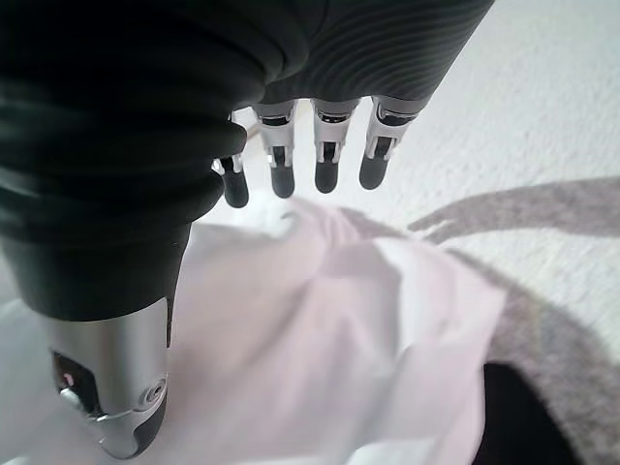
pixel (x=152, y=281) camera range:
6 centimetres
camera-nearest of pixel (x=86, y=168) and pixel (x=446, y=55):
Pixel (x=86, y=168)
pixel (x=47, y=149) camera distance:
5 centimetres
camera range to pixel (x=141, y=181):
5 centimetres
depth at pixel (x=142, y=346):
7 centimetres
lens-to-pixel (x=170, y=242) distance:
6 centimetres
